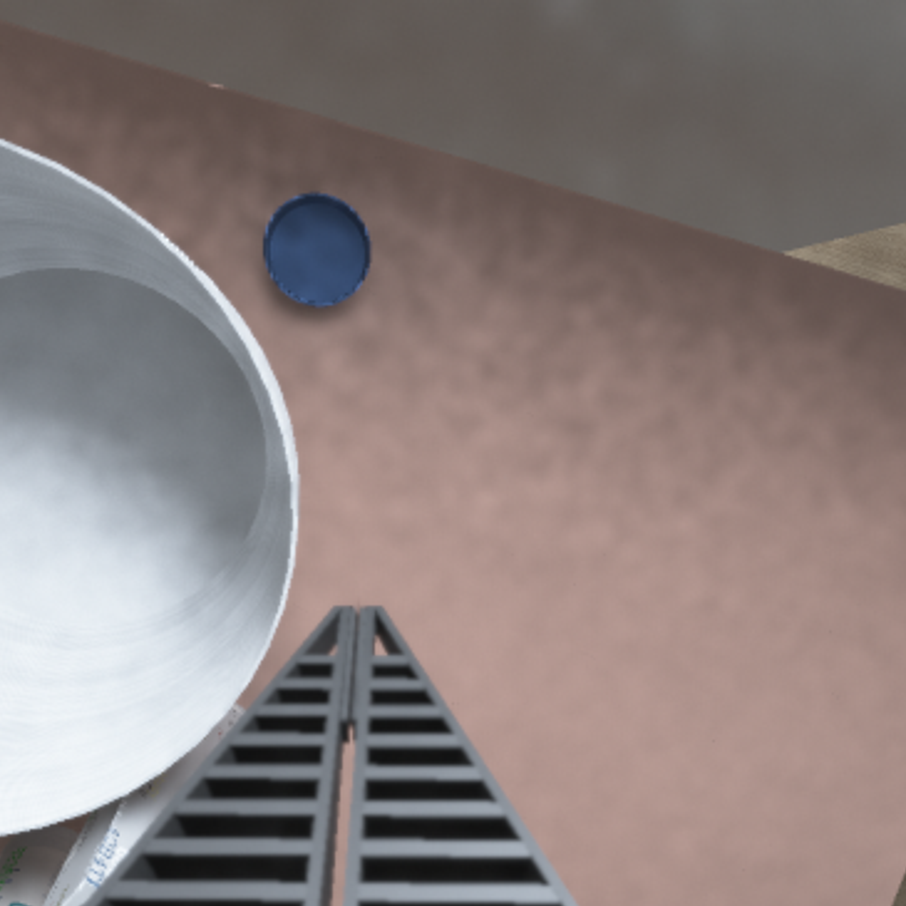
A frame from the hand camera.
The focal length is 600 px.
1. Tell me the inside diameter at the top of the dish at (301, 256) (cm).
5 centimeters
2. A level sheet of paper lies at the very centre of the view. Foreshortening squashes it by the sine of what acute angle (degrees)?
75°
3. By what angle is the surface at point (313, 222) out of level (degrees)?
0°
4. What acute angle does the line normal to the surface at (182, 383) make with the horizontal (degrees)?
90°
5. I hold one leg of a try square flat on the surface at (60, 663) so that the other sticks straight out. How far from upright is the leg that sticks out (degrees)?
74°
